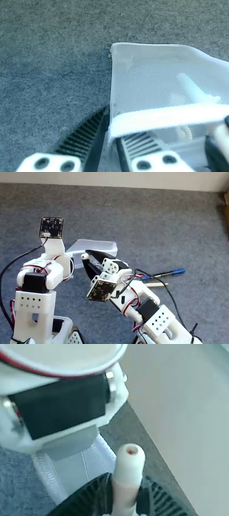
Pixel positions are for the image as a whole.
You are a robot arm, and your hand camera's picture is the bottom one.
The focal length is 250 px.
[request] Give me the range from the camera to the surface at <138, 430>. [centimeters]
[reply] 55.0 cm
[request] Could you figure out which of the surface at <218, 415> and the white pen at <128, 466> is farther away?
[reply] The surface at <218, 415>
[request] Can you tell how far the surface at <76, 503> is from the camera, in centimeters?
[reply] 10.5 cm
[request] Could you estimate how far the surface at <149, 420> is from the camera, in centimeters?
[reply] 59.0 cm
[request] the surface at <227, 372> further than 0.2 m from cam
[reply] Yes
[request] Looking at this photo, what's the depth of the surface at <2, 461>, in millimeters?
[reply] 304 mm
